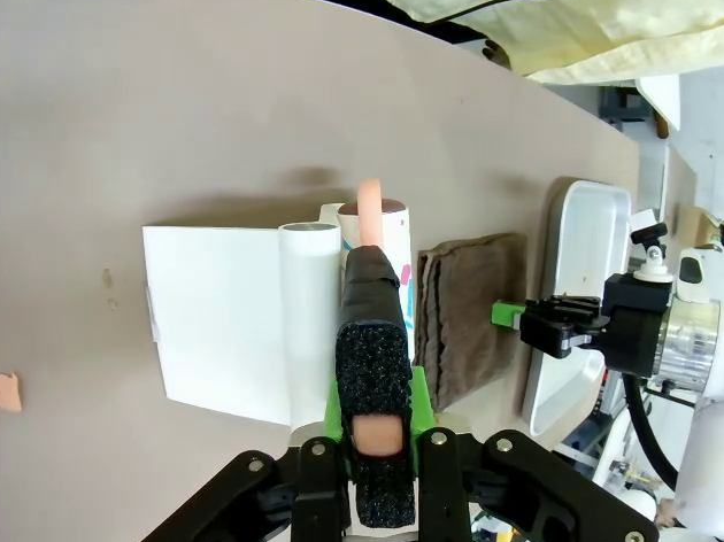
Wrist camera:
Query: Which is closer to where the photo was taken from, the spot at 414,270 or the roller at 309,322?
Result: The roller at 309,322.
Query: How far away from the viewer does the stand at 215,322 sit, in m?
Result: 0.197 meters.
Query: How far is the spot at 466,184 from where the picture was taken, in m?
Result: 0.358 meters.
Query: What's the depth to the spot at 714,154, in m?
Result: 2.175 meters.
